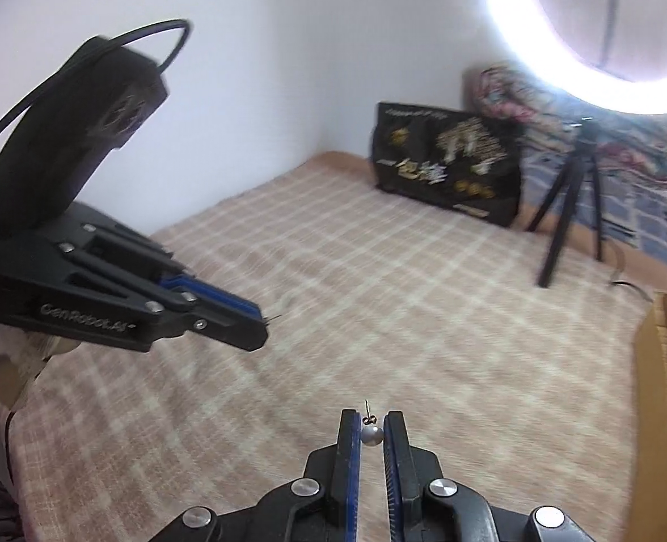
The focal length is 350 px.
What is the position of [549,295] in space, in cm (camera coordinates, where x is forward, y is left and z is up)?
(31.1, -22.1, -1.8)

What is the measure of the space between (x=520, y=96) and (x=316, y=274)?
0.957m

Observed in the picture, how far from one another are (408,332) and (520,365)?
9.8 centimetres

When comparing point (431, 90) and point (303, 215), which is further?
point (431, 90)

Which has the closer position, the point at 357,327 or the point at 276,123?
the point at 357,327

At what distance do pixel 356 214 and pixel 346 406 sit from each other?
305mm

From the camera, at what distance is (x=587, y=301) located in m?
0.299

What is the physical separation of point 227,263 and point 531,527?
1.270 ft

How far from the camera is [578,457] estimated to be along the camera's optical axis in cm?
16.7

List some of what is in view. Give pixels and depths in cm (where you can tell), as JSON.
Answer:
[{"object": "open cardboard box", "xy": [662, 364], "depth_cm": 15.8}, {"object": "ring light", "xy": [612, 13]}]

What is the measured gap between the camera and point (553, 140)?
0.872 meters

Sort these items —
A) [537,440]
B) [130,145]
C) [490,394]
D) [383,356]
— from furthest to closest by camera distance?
[130,145] → [383,356] → [490,394] → [537,440]

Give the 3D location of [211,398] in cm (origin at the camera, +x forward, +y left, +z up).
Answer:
(24.4, 9.5, -9.4)

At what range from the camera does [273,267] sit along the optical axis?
0.380m

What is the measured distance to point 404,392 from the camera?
0.234m

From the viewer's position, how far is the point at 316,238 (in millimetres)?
428

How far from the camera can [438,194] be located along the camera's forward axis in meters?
0.482

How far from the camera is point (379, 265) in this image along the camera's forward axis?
37.0cm
